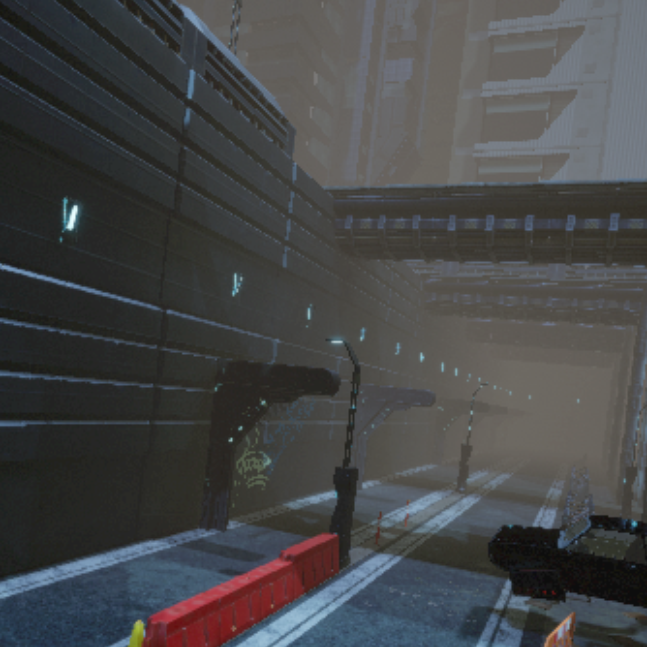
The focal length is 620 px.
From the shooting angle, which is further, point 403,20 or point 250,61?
point 403,20

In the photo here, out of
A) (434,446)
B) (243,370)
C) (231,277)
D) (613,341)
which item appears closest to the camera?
(243,370)

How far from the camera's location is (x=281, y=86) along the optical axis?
55590 mm

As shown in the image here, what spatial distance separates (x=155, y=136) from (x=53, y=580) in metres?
10.0

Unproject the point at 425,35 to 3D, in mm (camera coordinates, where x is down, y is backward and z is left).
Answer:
(-28660, -68221, -10392)

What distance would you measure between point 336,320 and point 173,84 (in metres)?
12.9

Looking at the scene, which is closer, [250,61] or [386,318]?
[386,318]

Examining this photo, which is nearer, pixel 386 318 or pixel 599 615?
pixel 599 615

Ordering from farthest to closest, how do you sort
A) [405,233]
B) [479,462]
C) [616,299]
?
[479,462], [616,299], [405,233]

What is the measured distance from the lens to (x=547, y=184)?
21738mm

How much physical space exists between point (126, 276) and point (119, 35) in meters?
4.93

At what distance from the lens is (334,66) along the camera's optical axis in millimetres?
62068

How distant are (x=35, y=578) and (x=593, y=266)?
1263 inches

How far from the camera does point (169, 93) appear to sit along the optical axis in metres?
15.6

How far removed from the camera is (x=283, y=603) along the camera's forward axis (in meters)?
11.5

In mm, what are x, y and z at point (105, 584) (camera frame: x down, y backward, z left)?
(5246, -11788, 4367)

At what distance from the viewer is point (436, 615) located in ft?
39.5

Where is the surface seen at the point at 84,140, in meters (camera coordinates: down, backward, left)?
(-3.55, -13.13, 4.81)

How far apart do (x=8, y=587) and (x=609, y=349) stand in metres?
47.0

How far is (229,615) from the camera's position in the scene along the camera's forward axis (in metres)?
9.73

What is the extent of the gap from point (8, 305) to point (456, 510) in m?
19.7

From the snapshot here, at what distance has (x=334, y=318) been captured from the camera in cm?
2632

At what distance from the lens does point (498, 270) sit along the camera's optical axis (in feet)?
120
